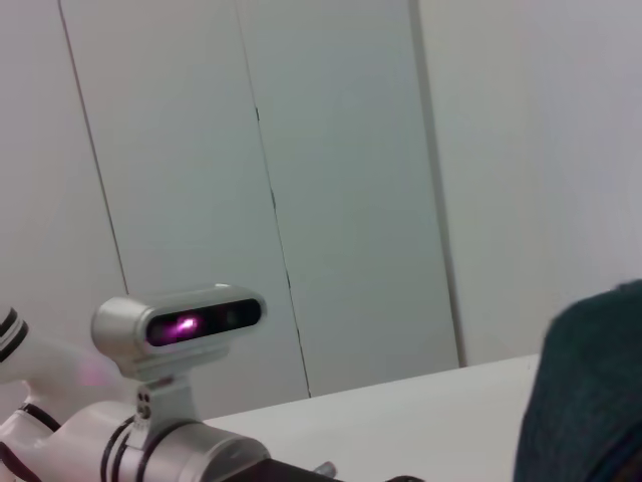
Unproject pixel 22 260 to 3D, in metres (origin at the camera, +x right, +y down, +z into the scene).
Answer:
(-0.654, 0.038, 1.316)

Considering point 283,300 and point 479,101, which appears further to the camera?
point 283,300

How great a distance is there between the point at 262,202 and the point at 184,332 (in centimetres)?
99.3

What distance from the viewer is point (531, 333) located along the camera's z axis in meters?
1.001

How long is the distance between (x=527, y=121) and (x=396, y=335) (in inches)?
25.78

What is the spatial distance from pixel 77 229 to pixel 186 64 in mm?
418

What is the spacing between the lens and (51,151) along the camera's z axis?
1.272m

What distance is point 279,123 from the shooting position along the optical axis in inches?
50.25

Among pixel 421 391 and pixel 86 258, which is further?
pixel 86 258

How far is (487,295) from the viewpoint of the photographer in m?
1.158

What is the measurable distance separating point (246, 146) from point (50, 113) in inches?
15.79

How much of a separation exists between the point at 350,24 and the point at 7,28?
68.7 centimetres

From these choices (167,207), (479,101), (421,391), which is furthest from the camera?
(167,207)

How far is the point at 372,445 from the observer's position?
551mm

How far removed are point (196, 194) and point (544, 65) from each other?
30.08 inches

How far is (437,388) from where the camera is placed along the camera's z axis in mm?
645

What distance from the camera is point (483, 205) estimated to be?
1.089m

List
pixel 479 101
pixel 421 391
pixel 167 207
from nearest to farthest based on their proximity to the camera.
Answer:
pixel 421 391 < pixel 479 101 < pixel 167 207

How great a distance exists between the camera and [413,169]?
51.38 inches

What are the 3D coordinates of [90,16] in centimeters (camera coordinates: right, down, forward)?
(-47.2, -45.0, 122.2)

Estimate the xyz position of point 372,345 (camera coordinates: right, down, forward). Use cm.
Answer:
(10.3, 23.5, 138.6)

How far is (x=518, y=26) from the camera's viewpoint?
33.15 inches

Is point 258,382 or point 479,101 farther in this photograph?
point 258,382
